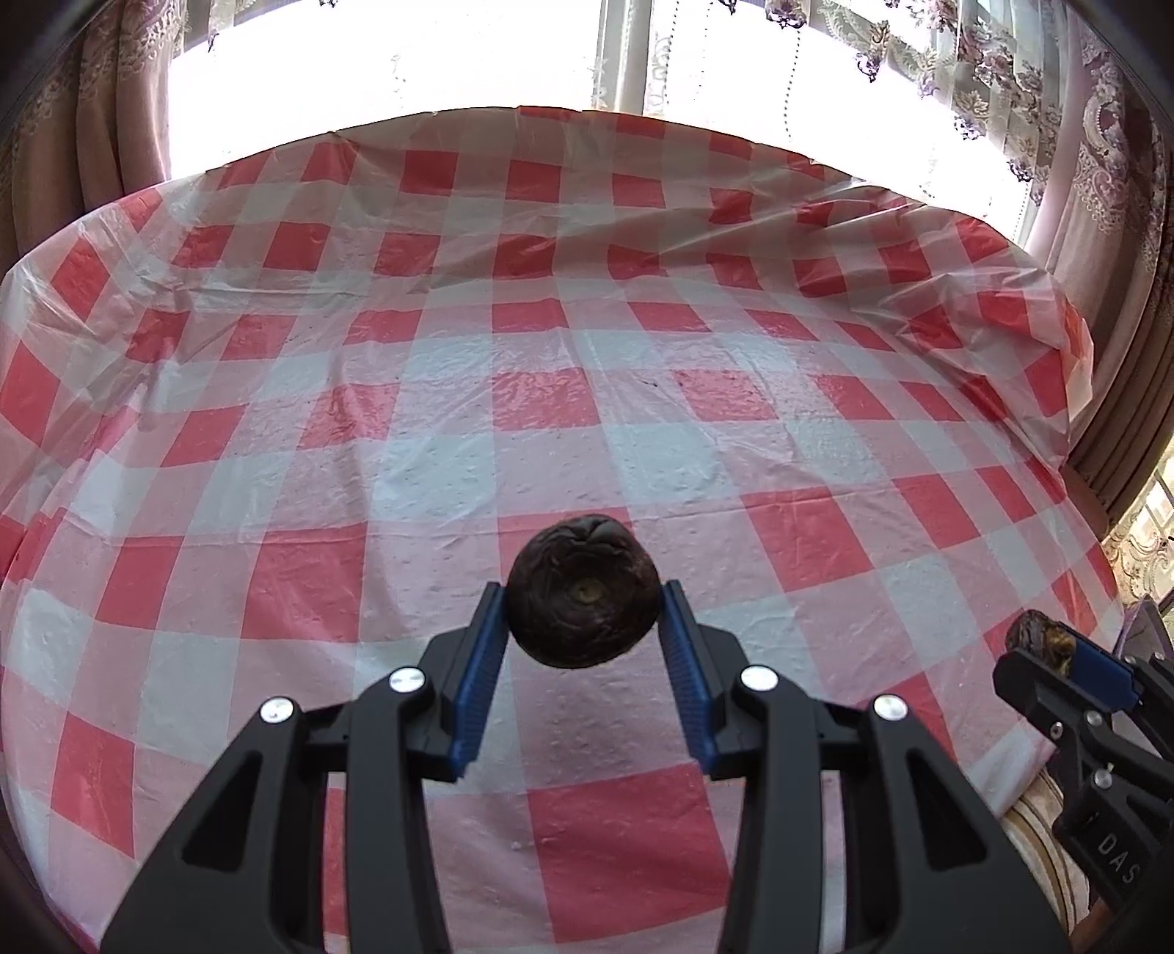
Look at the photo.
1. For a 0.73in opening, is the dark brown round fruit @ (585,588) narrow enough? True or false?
False
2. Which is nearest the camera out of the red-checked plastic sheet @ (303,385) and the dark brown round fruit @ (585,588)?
That would be the dark brown round fruit.
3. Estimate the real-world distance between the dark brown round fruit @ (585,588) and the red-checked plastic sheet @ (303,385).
~25cm
